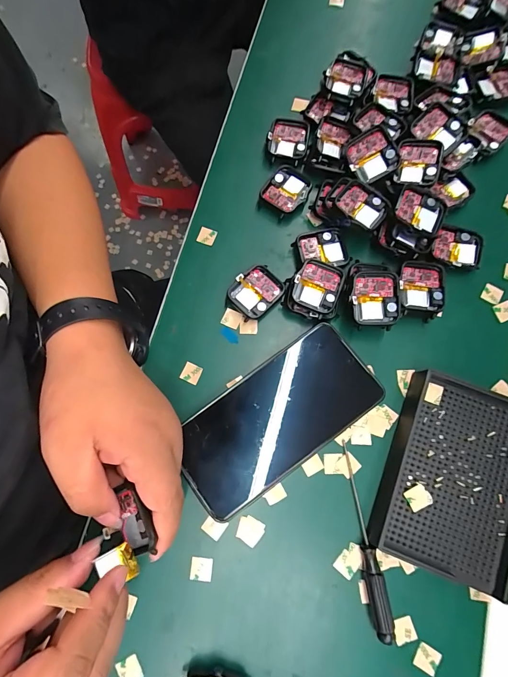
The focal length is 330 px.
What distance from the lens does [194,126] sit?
610mm

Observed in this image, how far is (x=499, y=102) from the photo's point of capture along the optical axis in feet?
1.14

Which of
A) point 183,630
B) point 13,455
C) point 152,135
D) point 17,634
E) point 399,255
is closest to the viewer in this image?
point 17,634

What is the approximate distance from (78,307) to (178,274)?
99 mm

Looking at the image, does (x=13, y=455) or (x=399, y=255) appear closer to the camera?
(x=13, y=455)

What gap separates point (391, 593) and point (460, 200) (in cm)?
33.2

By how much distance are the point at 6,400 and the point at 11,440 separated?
26 mm

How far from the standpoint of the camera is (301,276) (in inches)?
11.08

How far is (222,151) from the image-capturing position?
13.73 inches

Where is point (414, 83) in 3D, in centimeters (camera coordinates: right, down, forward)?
(15.1, -24.3, 34.3)

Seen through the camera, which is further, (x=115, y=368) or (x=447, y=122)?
(x=447, y=122)

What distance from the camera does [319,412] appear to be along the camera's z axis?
0.26 metres

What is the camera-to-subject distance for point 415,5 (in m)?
0.40

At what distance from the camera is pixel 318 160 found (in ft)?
1.04

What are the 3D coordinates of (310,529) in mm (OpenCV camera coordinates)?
(42, 145, 249)

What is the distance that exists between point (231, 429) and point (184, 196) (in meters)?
0.88

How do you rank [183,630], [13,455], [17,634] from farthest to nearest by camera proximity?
1. [183,630]
2. [13,455]
3. [17,634]

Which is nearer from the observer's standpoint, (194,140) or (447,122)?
(447,122)

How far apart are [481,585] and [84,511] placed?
271 mm

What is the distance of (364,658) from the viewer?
0.23m

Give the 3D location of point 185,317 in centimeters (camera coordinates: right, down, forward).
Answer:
(-6.1, -1.8, 28.7)

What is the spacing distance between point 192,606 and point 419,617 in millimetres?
163

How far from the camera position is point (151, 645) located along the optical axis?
222 millimetres
